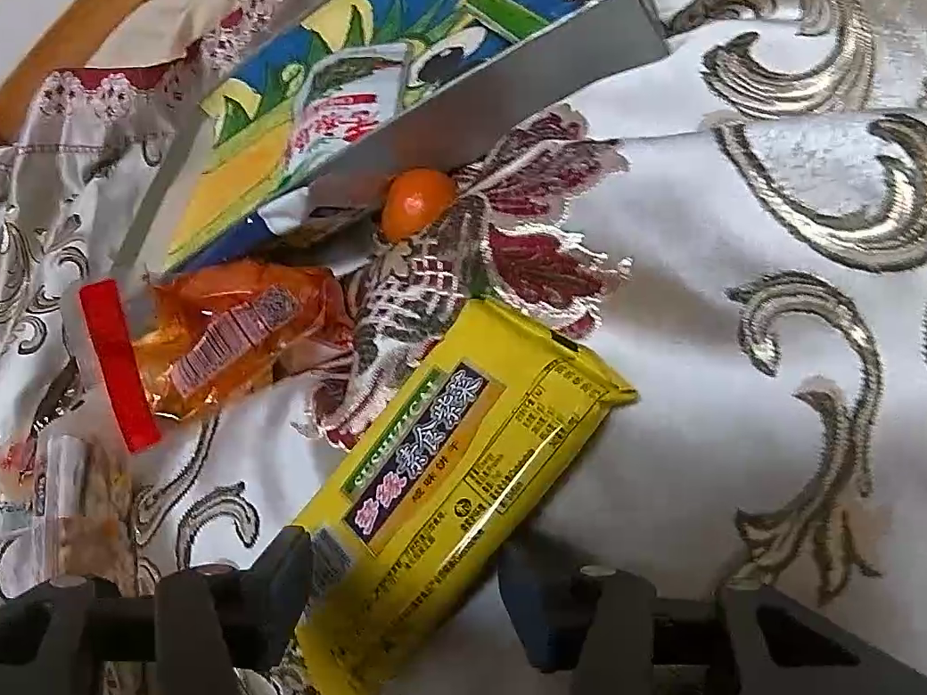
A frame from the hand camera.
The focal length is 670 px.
To check whether a tray fits between them, you run a ruler from the red strip toward the yellow snack bar. Which way in the picture does it point, right or left?
Answer:
right
In the camera's view, which way would the red strip need to slide to line up with the yellow snack bar: right or left?
Answer:
right
